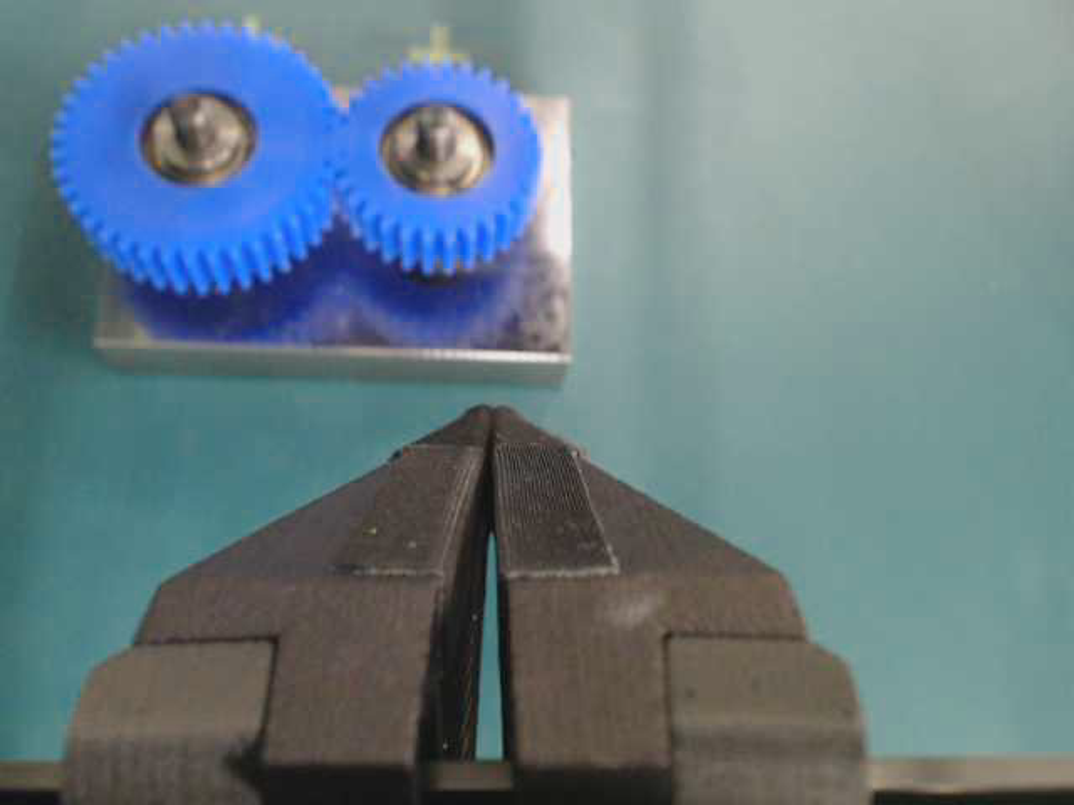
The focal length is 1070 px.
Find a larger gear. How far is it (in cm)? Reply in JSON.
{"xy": [222, 218], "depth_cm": 29.5}
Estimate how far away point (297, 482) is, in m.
0.334
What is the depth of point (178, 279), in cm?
29.9
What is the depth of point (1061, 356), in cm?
36.7
